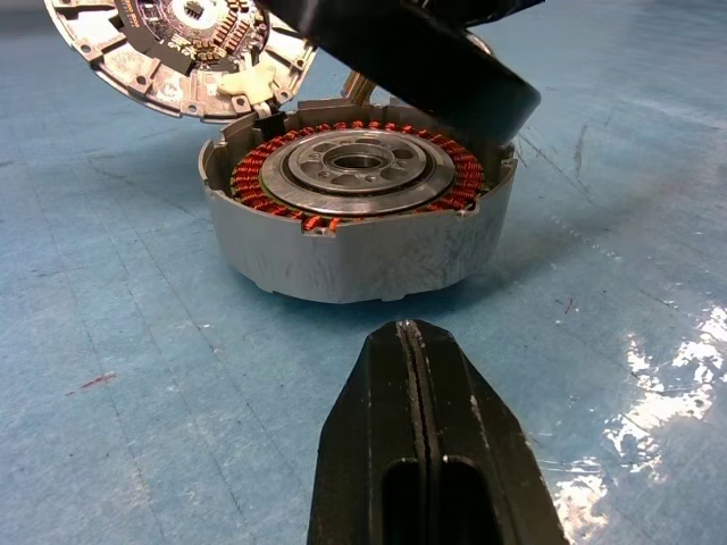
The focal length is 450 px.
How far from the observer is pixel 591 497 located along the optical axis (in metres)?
0.093

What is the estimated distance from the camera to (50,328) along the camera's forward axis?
127mm

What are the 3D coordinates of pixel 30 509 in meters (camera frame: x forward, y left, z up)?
(0.090, 0.068, -0.048)

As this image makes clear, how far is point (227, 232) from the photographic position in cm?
11.9

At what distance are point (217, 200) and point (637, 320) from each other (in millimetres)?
124

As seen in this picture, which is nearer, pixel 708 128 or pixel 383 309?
pixel 383 309

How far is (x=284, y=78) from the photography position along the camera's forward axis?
0.546 ft

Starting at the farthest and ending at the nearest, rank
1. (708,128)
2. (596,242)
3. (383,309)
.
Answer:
(708,128)
(596,242)
(383,309)

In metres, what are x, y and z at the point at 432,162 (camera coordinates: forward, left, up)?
(0.140, -0.021, 0.035)

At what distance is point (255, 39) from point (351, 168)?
0.238ft

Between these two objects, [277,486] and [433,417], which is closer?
[433,417]

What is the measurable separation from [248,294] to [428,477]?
0.302ft

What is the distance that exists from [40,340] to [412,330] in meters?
0.106

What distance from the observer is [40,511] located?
0.296 ft

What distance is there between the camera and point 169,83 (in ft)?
0.503

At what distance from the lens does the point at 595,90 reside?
0.936 feet

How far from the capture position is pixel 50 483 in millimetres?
94

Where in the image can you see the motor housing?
[358,216]
